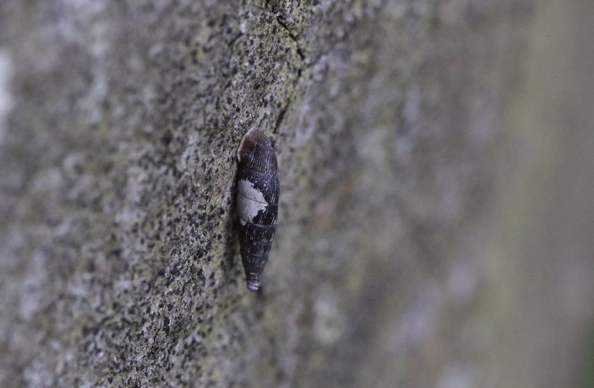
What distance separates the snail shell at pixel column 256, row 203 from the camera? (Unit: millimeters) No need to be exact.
53
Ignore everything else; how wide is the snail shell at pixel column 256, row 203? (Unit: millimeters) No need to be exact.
3
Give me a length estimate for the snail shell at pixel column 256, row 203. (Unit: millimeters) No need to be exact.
12
